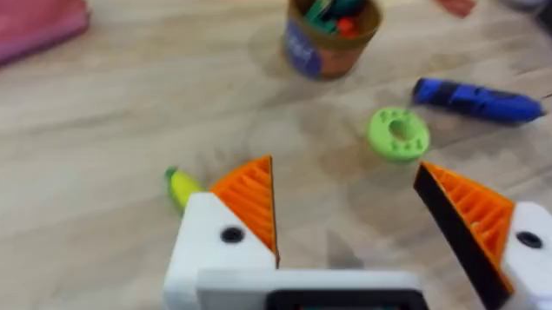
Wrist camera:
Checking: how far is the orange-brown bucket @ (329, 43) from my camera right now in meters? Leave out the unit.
0.433
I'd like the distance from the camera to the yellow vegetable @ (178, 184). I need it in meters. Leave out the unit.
0.358
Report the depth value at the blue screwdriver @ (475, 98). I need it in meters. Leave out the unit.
0.492
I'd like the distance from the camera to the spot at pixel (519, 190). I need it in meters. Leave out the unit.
0.470
